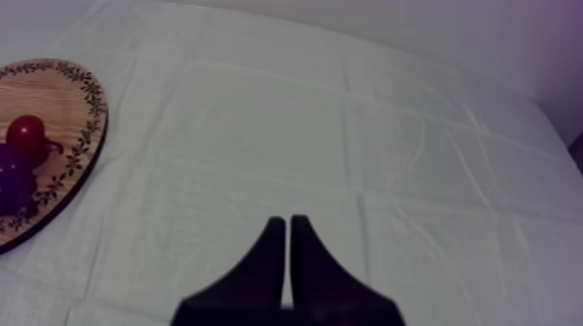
Less than 23 cm between the lens and the spot at pixel (x=306, y=150)? Reply YES or NO. NO
Less than 70 cm between the lens and the spot at pixel (x=136, y=70)? Reply YES or NO. YES
Less than 80 cm between the lens and the spot at pixel (x=447, y=242)? Reply YES or NO. YES
Less than 33 cm between the lens and the spot at pixel (x=179, y=65)? Reply YES or NO. NO
Less than 25 cm between the lens and the spot at pixel (x=330, y=94)? Reply YES or NO. NO
